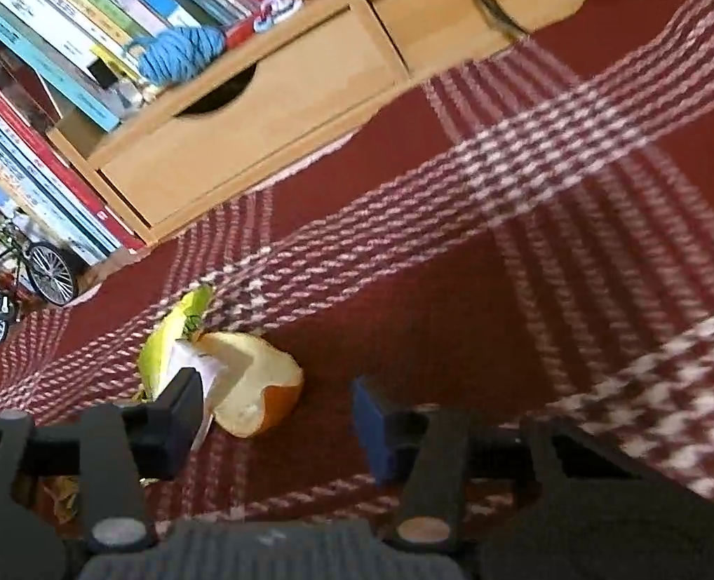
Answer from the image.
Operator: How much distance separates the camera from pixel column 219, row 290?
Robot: Estimated at 278 mm.
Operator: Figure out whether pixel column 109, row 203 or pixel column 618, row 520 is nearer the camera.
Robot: Pixel column 618, row 520, it seems.
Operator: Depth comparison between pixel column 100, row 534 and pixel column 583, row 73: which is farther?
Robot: I'd go with pixel column 583, row 73.
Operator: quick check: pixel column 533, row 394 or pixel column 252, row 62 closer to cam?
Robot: Pixel column 533, row 394.
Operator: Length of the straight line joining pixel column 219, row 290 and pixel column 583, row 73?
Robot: ~230 mm
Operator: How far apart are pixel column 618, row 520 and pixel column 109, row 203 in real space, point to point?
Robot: That's roughly 412 mm.
